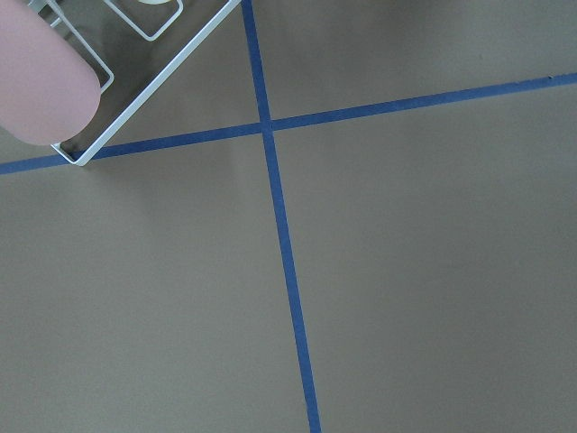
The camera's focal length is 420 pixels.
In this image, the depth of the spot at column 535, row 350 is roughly 38.2 centimetres.
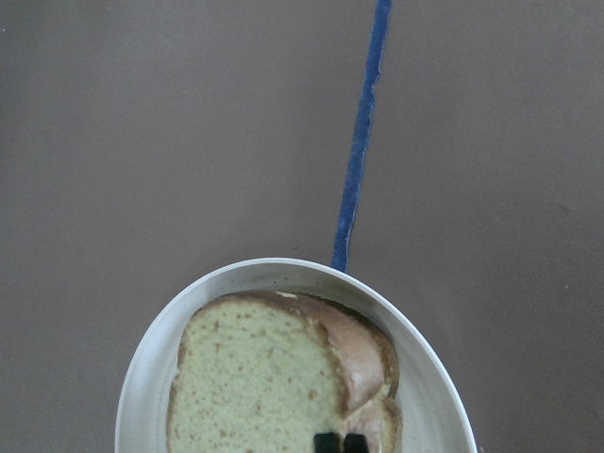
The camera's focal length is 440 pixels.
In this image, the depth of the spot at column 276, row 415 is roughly 17.5 centimetres.
